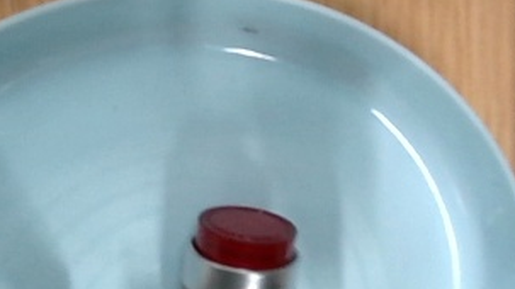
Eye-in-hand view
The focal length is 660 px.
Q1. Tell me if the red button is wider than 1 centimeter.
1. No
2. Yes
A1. 2

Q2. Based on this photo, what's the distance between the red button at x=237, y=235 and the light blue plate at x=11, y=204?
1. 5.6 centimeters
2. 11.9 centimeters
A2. 1

